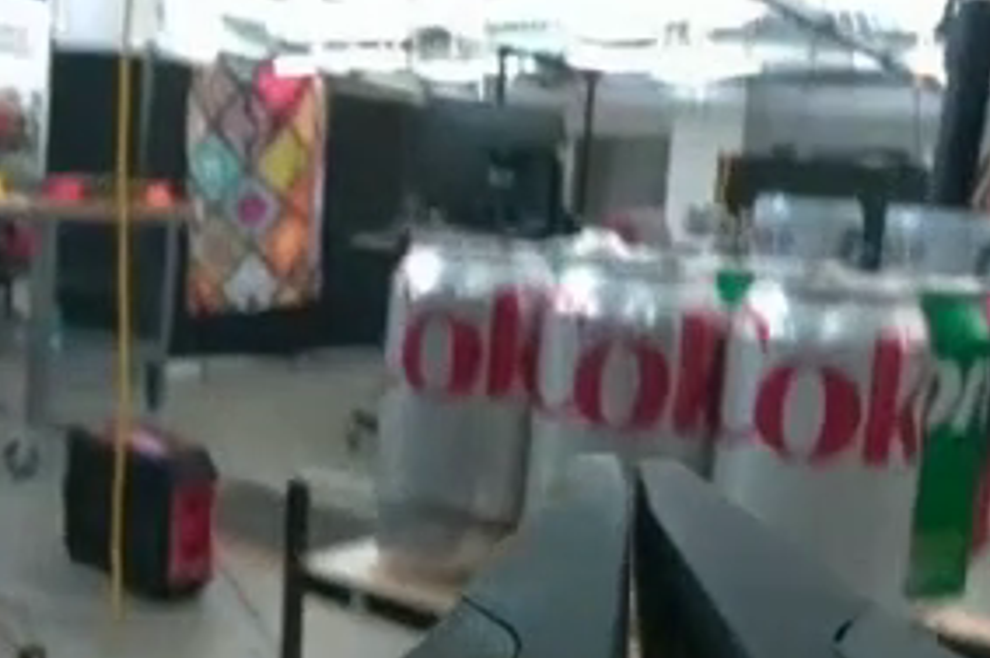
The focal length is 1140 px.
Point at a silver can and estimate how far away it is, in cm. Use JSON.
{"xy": [823, 390], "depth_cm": 33.9}
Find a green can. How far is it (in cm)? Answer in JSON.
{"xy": [963, 404], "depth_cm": 41.0}
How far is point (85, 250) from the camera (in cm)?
417.0
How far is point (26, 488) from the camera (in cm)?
373.5
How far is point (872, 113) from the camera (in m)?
4.778
